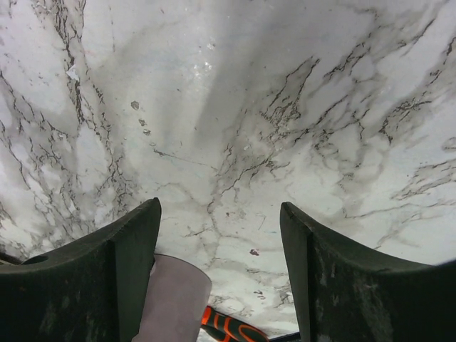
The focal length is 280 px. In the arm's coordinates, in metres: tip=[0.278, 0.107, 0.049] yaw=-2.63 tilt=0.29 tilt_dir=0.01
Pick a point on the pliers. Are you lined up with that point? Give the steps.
Pliers: at (224, 328)
Spot straight below the gripper: (236, 164)
Error right in the image ≈ -0.016 m
Error up in the image ≈ -0.275 m
Image right, in the arm's axes = (cos(yaw), sin(yaw)) = (cos(-2.63), sin(-2.63)) = (-0.872, -0.490)
Image up, in the arm's axes = (-sin(yaw), cos(yaw)) = (0.490, -0.872)
Move = error right * image right + error up * image up = -0.016 * (-0.872, -0.490) + (-0.275) * (0.490, -0.872) = (-0.121, 0.248) m
Target = tip + move = (0.278, 0.107) + (-0.121, 0.248) = (0.157, 0.355) m
Length of the move = sqrt((-0.121)^2 + 0.248^2) = 0.276 m
Lined up (within 0.02 m)? 0.276 >= 0.02, so no
